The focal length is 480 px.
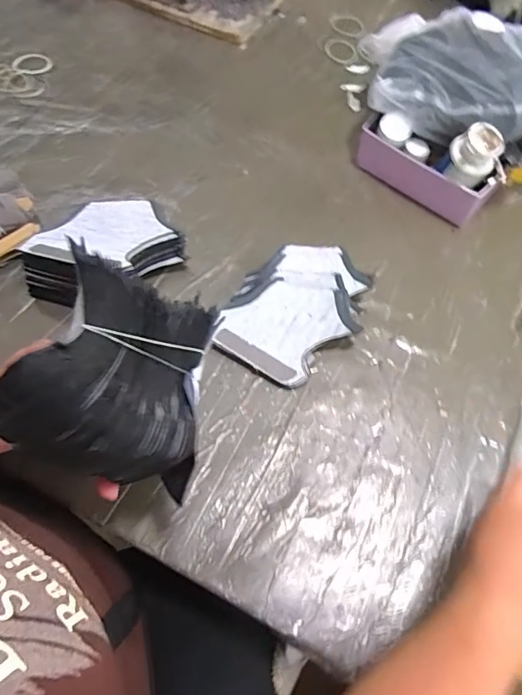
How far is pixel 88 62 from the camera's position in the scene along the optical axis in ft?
2.251

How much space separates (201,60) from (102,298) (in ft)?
1.879

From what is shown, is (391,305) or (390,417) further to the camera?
(391,305)

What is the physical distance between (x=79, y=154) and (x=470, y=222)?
19.47 inches

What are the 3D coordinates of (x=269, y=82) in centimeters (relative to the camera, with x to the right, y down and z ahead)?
(1.5, -39.6, 69.5)

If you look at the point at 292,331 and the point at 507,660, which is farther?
the point at 292,331

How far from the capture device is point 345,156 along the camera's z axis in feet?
2.077

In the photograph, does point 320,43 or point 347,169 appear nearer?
point 347,169

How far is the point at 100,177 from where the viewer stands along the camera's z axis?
59.7 cm

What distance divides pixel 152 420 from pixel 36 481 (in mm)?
195

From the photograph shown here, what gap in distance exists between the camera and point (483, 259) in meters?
0.559

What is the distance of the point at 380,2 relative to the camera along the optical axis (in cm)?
79.1

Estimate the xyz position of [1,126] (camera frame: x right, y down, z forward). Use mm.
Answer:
(-325, -281, 620)

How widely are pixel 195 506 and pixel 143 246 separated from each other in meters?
0.259

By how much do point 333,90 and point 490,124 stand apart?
280 millimetres

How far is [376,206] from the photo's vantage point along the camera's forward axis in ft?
1.950

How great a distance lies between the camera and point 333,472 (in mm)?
450

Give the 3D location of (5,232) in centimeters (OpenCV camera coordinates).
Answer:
(-26.6, -12.3, 52.5)

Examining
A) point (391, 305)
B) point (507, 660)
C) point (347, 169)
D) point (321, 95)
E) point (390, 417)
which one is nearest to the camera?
point (507, 660)

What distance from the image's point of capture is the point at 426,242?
56.9 centimetres

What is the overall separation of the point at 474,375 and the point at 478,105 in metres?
0.292

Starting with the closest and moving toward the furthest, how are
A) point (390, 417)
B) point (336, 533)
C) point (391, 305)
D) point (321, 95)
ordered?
point (336, 533) → point (390, 417) → point (391, 305) → point (321, 95)

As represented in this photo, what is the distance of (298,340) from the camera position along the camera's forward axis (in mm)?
488
